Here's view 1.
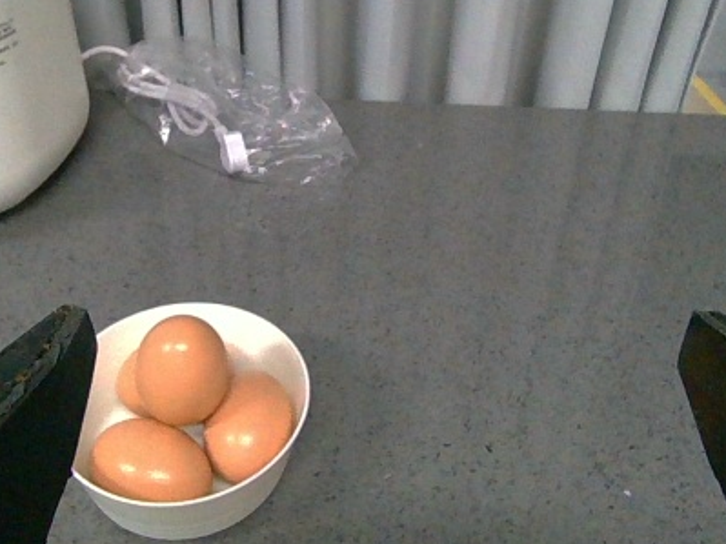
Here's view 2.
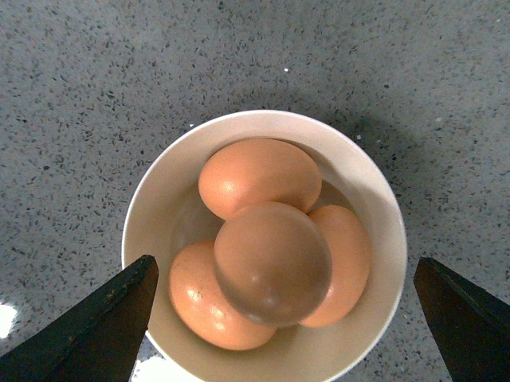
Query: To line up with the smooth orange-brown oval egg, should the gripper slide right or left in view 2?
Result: Right
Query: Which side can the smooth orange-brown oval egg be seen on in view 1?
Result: Left
